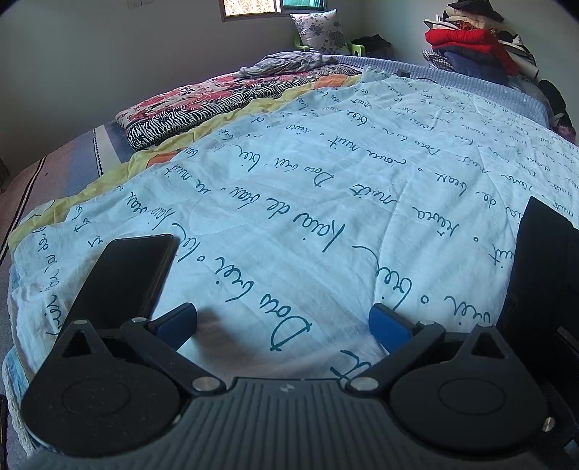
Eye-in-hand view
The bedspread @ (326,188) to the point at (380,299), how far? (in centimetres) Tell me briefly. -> ~12 centimetres
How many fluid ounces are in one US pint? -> 16 US fluid ounces
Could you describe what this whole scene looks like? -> This is a room with a large bed covered in a wrinkled, patterned sheet, with other layers of fabric showing along its edge. A stack of folded fabric sits in the far right corner, and a patterned cushion is near the far wall. Black gripper parts fill the bottom of the view.
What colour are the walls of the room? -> The walls look plain grey.
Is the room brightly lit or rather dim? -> Rather dim, with soft light
